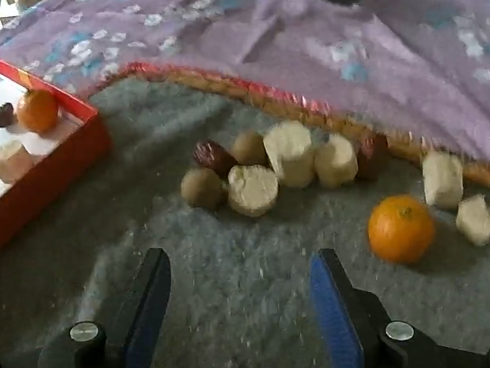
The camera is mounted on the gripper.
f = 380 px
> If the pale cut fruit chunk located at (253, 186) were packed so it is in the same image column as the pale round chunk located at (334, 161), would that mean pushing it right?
Yes.
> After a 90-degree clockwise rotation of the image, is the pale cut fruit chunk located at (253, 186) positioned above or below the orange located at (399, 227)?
Above.
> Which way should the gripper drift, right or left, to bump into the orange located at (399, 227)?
Right.
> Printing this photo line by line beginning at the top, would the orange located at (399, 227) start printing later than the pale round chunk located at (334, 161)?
Yes.
